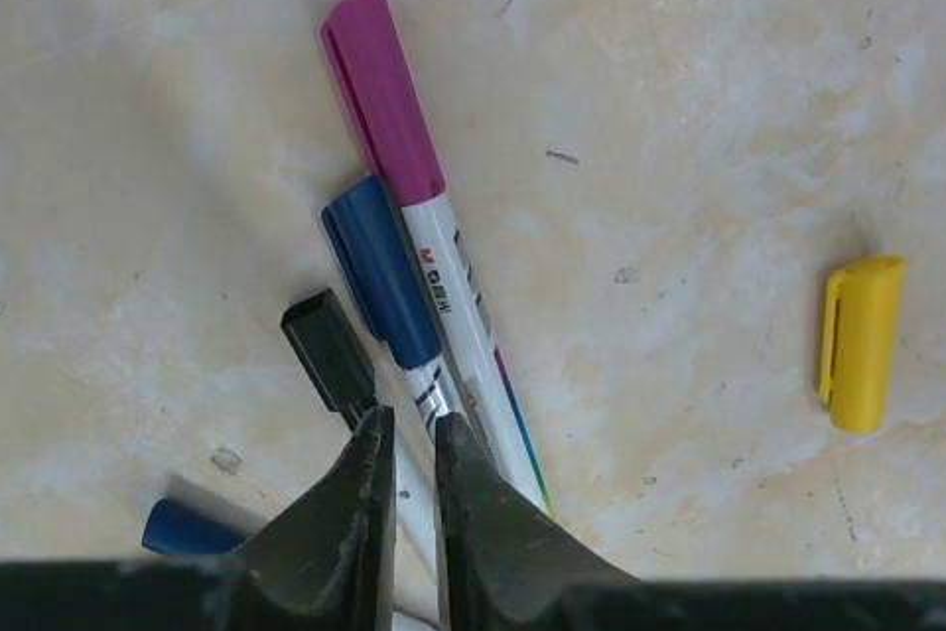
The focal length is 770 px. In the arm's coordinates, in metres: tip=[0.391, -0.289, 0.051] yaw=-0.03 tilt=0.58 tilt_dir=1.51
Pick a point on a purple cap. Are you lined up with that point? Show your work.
Purple cap: at (357, 32)
Spot straight below the gripper: (418, 388)
Offset right in the image ≈ -0.011 m
Offset up in the image ≈ 0.075 m
Image right, in the arm's axes = (cos(yaw), sin(yaw)) = (cos(-0.03), sin(-0.03)) = (1.000, -0.030)
Image up, in the arm's axes = (-sin(yaw), cos(yaw)) = (0.030, 1.000)
Move = offset right × image right + offset up × image up = -0.011 × (1.000, -0.030) + 0.075 × (0.030, 1.000) = (-0.009, 0.075) m
New position = tip + move = (0.391, -0.289) + (-0.009, 0.075) = (0.382, -0.214) m
Distance to move = √((-0.009)² + 0.075²) = 0.076 m
Lined up (within 0.02 m)? 0.076 ≥ 0.02, so no
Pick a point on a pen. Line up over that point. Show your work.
Pen: at (371, 253)
Spot straight below the gripper: (418, 388)
Offset right in the image ≈ -0.009 m
Offset up in the image ≈ 0.032 m
Image right, in the arm's axes = (cos(yaw), sin(yaw)) = (cos(-0.03), sin(-0.03)) = (1.000, -0.030)
Image up, in the arm's axes = (-sin(yaw), cos(yaw)) = (0.030, 1.000)
Move = offset right × image right + offset up × image up = -0.009 × (1.000, -0.030) + 0.032 × (0.030, 1.000) = (-0.008, 0.032) m
New position = tip + move = (0.391, -0.289) + (-0.008, 0.032) = (0.383, -0.257) m
Distance to move = √((-0.008)² + 0.032²) = 0.033 m
Already lined up (within 0.02 m)? 0.033 ≥ 0.02, so no
